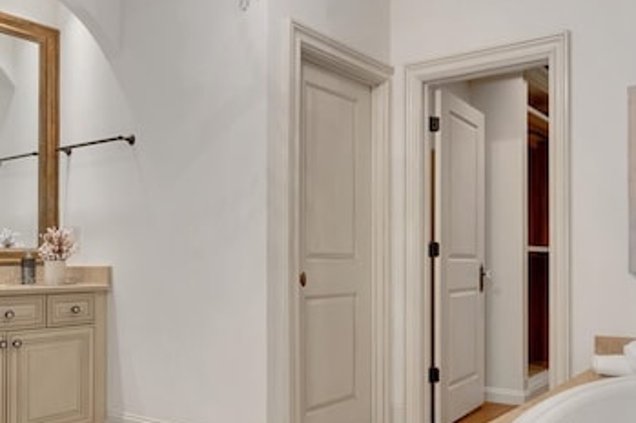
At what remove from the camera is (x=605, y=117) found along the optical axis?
2.65 meters

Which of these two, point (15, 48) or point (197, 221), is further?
point (15, 48)

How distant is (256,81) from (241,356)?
1236mm

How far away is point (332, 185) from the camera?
3.20 m

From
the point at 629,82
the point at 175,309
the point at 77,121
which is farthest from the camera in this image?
the point at 77,121

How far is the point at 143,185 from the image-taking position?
331cm

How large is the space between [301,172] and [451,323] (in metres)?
1.30

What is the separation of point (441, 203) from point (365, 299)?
692mm

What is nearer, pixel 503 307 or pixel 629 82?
pixel 629 82

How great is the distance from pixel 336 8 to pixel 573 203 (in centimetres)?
153

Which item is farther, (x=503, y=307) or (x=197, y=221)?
(x=503, y=307)

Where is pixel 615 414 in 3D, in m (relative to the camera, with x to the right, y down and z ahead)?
(1.01, 0.69, 1.92)

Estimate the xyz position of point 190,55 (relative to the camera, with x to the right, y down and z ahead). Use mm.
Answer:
(-596, -745, 3130)

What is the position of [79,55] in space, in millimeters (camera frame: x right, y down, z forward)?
(-1319, -868, 3756)

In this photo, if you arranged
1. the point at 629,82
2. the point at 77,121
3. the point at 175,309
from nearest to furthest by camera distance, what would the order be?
the point at 629,82 → the point at 175,309 → the point at 77,121

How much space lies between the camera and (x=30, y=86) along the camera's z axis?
12.5 ft

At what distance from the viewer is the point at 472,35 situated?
3168 millimetres

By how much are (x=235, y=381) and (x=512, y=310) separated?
201 cm

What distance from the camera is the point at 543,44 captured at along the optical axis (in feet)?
9.43

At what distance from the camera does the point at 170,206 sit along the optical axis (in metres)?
3.18

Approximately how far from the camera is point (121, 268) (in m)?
3.41

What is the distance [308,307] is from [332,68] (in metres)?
1.23

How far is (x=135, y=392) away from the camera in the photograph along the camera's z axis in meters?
3.26
